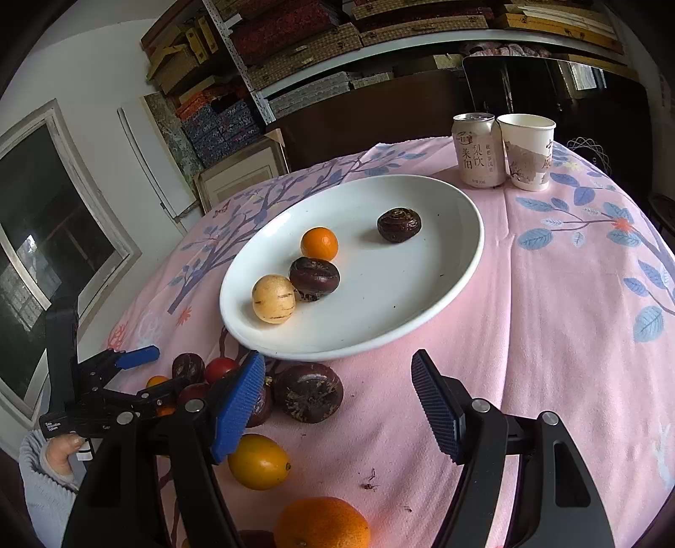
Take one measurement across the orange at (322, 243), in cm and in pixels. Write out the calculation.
Physical size ≈ 3.6 cm
Edges: (301, 240), (337, 246)
Size in the image = √((337 - 301)² + (246 - 240)²) = 36 px
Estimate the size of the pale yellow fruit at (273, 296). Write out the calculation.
Physical size ≈ 3.9 cm
Edges: (273, 275), (273, 323)
Size in the image = 323 - 275 = 48 px
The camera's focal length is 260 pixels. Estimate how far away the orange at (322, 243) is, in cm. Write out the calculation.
Depth = focal length · physical size / size in the image = 260 · 3.6 / 36 = 26.0 cm
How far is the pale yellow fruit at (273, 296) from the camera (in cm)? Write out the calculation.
Depth = focal length · physical size / size in the image = 260 · 3.9 / 48 = 21.1 cm
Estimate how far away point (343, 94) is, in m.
0.88
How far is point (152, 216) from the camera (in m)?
1.14
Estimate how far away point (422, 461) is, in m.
0.11
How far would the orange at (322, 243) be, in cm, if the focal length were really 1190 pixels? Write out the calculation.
Depth = focal length · physical size / size in the image = 1190 · 3.6 / 36 = 119.0 cm
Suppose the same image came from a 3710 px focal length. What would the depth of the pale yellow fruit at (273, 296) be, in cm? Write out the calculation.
Depth = focal length · physical size / size in the image = 3710 · 3.9 / 48 = 301.4 cm
